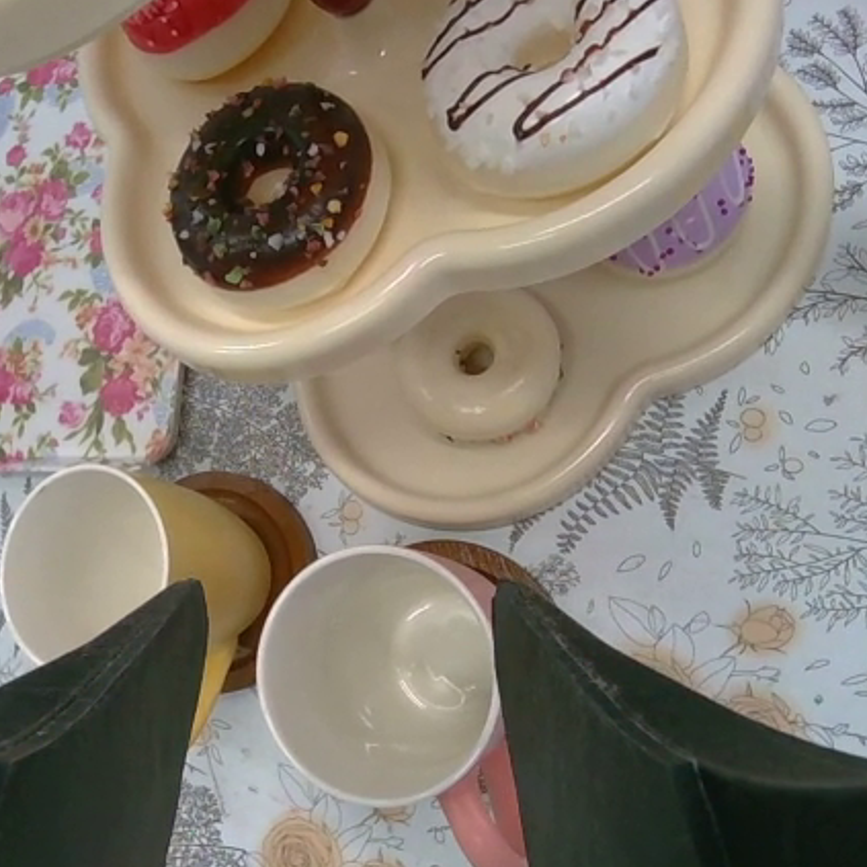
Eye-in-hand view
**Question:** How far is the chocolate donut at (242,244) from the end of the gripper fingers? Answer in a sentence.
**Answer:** Measured from the fingertips, the chocolate donut at (242,244) is 122 mm away.

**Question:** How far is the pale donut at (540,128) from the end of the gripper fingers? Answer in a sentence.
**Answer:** Measured from the fingertips, the pale donut at (540,128) is 127 mm away.

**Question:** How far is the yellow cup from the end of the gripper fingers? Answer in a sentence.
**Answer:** Measured from the fingertips, the yellow cup is 221 mm away.

